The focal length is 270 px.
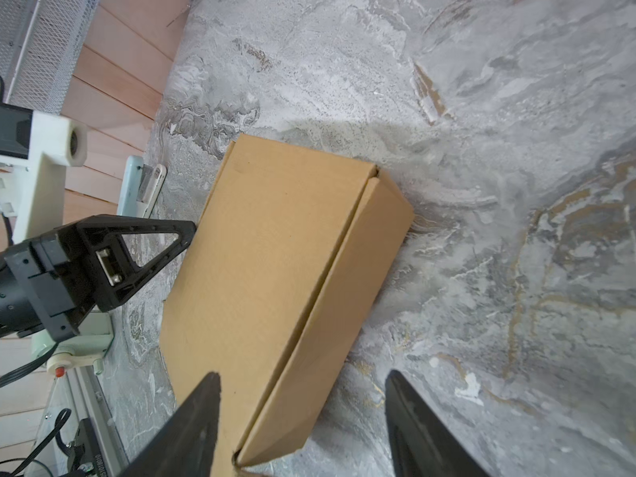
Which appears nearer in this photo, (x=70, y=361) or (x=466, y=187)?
(x=466, y=187)

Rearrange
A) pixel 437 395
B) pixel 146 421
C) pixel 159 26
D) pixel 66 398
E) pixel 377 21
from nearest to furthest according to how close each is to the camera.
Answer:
pixel 437 395 < pixel 377 21 < pixel 146 421 < pixel 66 398 < pixel 159 26

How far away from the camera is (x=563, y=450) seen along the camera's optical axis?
12.1cm

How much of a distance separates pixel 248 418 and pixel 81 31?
0.543 metres

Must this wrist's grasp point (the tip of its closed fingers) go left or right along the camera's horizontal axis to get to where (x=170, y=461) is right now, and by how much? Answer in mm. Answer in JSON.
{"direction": "left", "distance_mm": 29}

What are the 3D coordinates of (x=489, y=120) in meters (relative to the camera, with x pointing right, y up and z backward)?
(0.101, 0.065, -0.162)

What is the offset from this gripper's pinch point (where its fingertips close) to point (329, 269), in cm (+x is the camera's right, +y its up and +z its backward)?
(0.9, 3.6, -2.8)

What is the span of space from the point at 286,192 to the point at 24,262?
16.9cm

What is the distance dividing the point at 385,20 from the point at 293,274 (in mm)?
215

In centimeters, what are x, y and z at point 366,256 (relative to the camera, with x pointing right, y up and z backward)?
(2.4, -0.9, -13.7)

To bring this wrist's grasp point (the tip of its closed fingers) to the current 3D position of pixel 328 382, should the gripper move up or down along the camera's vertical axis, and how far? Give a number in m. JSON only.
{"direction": "down", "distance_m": 0.028}

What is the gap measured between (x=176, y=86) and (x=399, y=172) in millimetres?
468

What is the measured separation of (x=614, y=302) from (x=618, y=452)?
5.4 cm

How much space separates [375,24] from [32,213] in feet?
0.974

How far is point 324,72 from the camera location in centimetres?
25.2

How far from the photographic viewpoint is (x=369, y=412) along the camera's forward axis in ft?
0.551

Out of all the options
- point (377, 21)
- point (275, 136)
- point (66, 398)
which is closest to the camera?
point (377, 21)

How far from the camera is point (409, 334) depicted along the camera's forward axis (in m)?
0.164

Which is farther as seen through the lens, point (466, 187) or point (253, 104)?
point (253, 104)

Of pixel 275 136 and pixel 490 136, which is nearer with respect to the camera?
pixel 490 136

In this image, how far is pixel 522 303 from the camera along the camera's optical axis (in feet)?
0.451

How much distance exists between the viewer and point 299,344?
126mm

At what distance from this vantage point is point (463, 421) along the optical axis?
0.141 m

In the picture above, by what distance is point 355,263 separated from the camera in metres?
0.133

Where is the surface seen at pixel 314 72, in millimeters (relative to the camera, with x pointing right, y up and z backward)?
(-5, 152, -260)

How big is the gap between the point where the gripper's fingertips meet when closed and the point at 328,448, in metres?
0.115

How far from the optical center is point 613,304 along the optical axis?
0.121 metres
